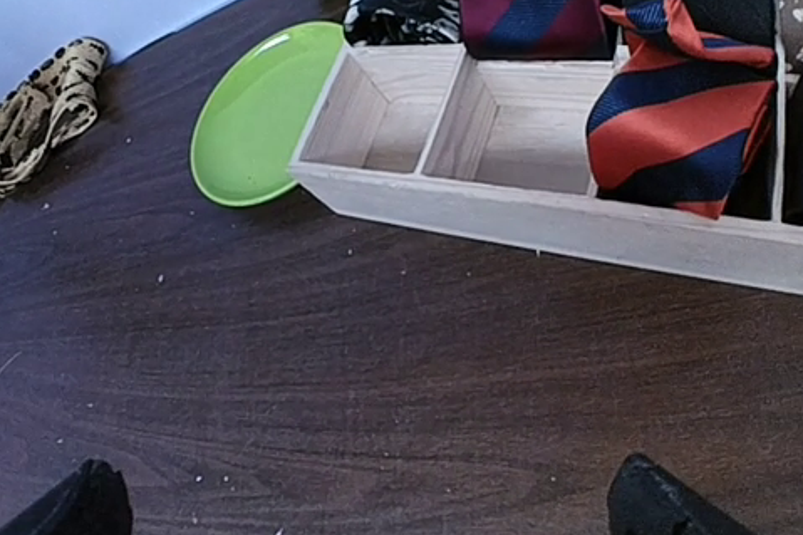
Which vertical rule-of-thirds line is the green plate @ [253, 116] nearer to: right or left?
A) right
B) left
B)
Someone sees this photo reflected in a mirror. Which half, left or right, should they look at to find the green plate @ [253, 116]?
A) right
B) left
A)
